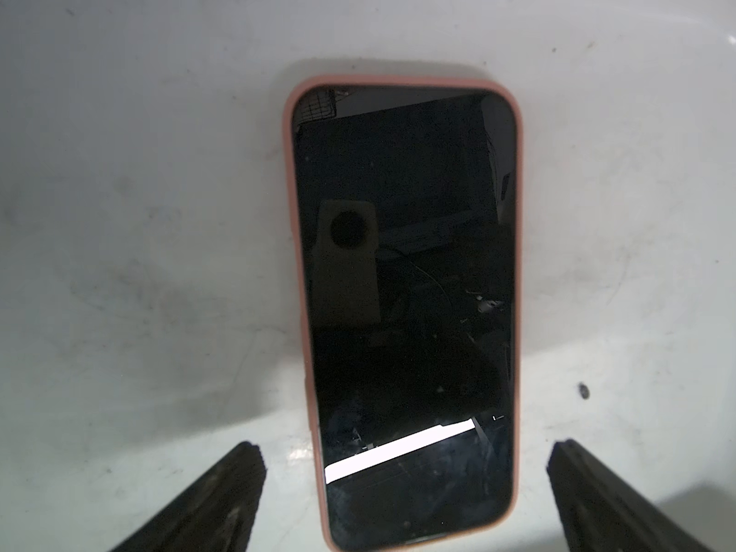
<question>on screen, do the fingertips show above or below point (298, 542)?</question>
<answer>In the picture, the fingertips are above point (298, 542).</answer>
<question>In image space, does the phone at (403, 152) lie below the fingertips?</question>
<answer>No.</answer>
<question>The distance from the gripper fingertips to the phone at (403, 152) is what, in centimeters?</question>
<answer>My estimate: 8.6 centimeters.</answer>
